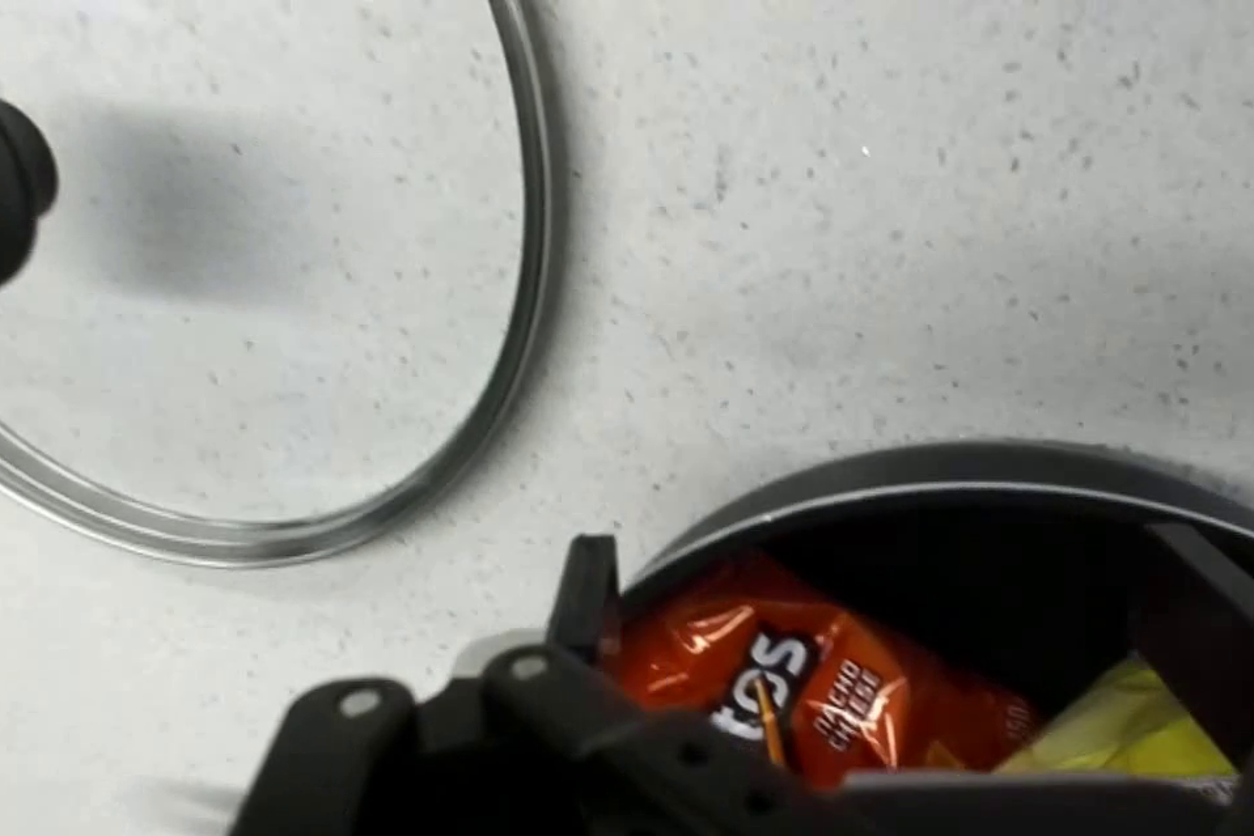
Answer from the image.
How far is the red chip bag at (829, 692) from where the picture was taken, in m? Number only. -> 0.270
